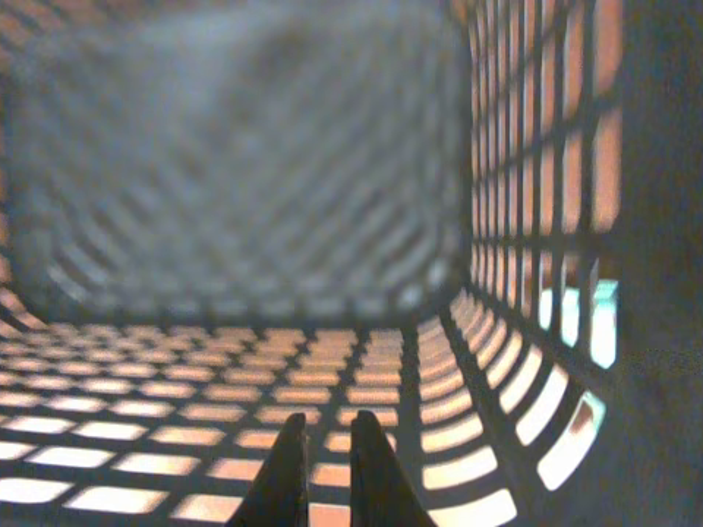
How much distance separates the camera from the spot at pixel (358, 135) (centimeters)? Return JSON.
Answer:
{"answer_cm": 34.4}
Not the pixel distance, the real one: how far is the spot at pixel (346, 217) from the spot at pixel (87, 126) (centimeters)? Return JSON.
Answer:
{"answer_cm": 22.7}
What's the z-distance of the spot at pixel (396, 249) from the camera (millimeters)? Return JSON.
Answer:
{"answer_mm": 342}
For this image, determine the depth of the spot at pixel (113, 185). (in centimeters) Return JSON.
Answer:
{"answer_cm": 37.6}
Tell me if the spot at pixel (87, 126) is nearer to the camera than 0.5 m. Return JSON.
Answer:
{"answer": true}
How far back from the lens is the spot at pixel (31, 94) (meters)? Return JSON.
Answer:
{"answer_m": 0.382}
